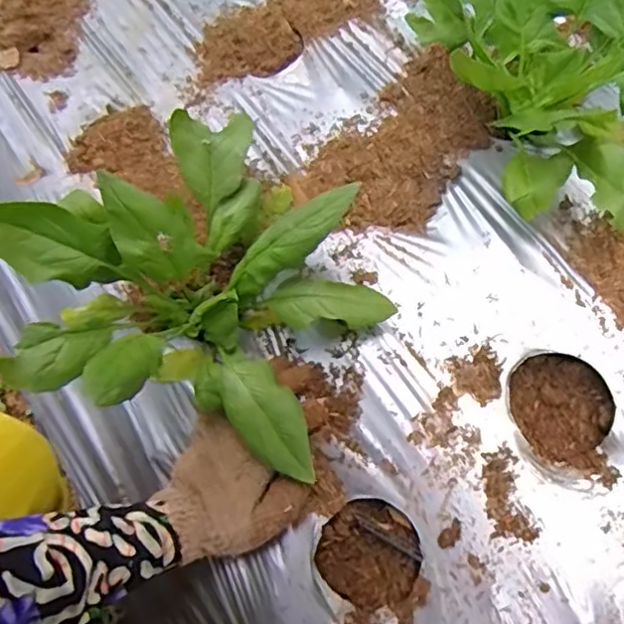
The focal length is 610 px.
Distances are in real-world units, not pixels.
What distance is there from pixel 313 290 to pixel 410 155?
0.558 ft

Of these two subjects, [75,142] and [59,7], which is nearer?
[75,142]

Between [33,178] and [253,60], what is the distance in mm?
252

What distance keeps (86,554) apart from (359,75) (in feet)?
1.570

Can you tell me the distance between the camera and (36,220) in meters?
0.441

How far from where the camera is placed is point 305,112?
0.592 m

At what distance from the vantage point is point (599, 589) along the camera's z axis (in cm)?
41.1

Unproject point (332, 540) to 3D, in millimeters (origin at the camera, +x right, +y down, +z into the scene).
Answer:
(16, 178, 473)

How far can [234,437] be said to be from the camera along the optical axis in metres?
0.477

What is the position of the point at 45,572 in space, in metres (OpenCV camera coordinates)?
(-0.166, 0.163, 0.383)

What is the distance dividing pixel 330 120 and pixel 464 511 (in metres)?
0.367

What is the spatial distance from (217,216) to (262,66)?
0.210m

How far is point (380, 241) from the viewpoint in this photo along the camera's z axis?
52.6cm

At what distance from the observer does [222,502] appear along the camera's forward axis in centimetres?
47.9

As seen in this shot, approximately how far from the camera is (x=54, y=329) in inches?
17.15

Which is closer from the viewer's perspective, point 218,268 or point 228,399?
point 228,399

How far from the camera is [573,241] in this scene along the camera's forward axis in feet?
1.625

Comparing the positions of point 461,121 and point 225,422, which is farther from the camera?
point 461,121

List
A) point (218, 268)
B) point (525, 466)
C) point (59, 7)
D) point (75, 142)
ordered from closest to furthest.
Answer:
point (525, 466), point (218, 268), point (75, 142), point (59, 7)

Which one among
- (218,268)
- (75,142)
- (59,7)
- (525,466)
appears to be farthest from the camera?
(59,7)

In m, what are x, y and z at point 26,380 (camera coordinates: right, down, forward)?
(-0.200, 0.048, 0.436)

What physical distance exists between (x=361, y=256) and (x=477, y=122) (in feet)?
0.526

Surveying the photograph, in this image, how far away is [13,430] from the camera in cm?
43.7
